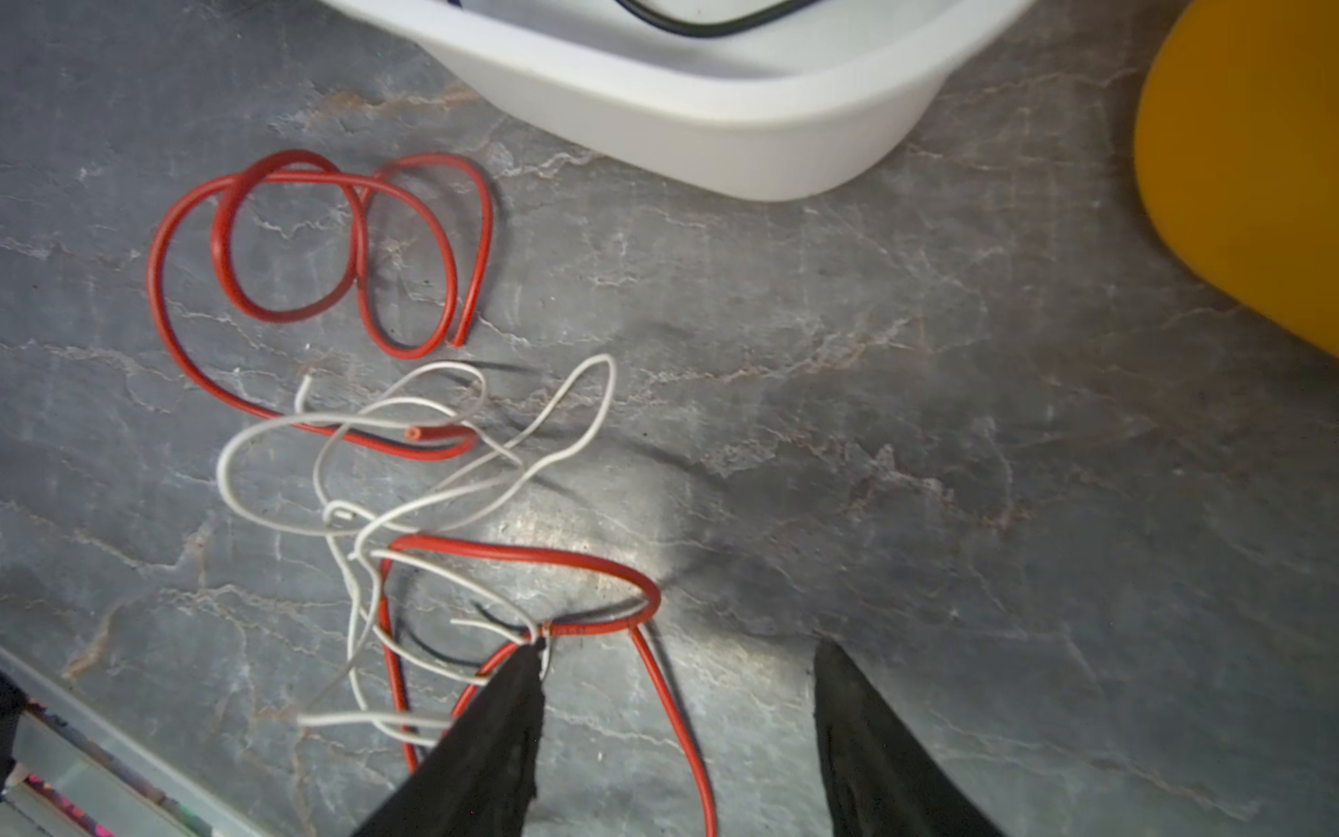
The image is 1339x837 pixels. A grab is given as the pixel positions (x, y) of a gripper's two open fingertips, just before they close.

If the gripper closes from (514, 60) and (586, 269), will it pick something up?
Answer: No

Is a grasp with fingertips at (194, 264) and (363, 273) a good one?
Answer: Yes

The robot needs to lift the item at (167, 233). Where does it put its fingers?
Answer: [[294, 144], [347, 355]]

